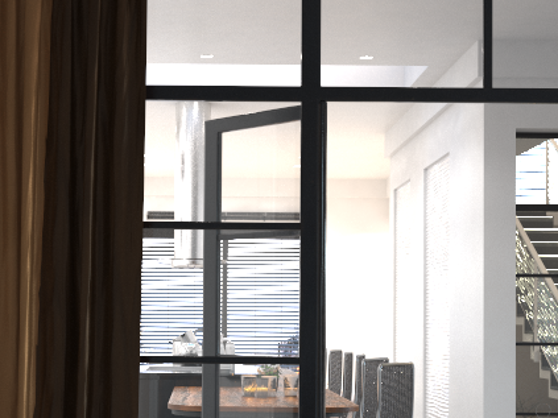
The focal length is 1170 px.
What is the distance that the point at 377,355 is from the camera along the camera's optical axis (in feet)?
55.9

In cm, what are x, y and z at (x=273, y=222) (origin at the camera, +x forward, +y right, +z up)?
(449, -2, -5)

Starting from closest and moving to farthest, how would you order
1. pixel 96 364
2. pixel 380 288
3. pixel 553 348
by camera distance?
pixel 96 364, pixel 553 348, pixel 380 288

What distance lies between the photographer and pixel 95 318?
13.4ft

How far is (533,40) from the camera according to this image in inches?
182

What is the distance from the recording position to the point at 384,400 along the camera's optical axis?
6.75 m

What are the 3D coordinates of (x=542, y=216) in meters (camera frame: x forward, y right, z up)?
(9.03, 1.98, -0.07)

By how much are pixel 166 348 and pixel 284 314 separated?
0.47 meters

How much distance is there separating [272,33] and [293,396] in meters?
1.39

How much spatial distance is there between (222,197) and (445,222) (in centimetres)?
603

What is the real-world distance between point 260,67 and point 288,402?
129 cm

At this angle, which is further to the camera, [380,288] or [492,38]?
[380,288]

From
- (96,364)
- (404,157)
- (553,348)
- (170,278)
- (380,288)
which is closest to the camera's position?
(96,364)

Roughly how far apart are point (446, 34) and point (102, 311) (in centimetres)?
171

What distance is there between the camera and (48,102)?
13.8 ft

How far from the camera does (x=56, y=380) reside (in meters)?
4.04

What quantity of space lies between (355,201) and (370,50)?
12667 millimetres

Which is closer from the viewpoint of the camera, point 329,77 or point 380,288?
point 329,77

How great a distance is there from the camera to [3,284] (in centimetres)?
411

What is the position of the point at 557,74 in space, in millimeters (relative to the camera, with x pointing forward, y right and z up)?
(4622, 1062, 512)

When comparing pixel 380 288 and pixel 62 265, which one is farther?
pixel 380 288

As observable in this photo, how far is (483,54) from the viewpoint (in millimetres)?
4605

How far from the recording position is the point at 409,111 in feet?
38.3
